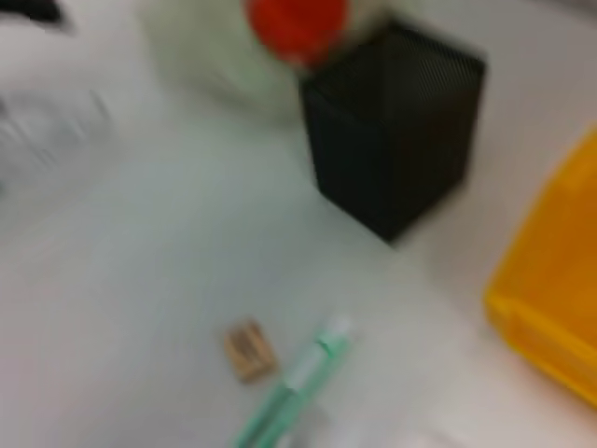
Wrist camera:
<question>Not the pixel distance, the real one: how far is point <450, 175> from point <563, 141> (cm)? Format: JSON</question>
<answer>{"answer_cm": 10.2}</answer>
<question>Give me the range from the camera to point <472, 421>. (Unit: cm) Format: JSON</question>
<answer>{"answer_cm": 29.8}</answer>
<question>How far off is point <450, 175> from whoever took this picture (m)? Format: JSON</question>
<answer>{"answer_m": 0.352}</answer>
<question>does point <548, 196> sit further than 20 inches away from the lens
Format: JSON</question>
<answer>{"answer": false}</answer>
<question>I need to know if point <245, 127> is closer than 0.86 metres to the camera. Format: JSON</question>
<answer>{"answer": true}</answer>
